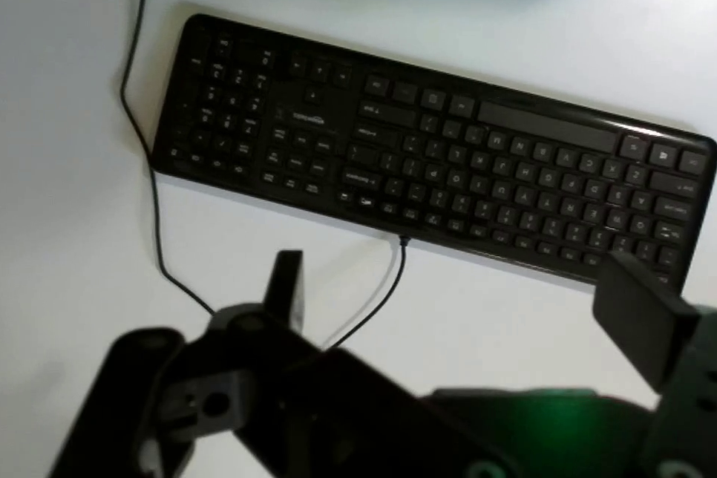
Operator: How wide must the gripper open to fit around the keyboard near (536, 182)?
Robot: ~13.8 cm
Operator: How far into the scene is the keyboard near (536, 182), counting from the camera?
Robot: ~44.5 cm
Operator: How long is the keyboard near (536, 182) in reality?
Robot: ~44.9 cm
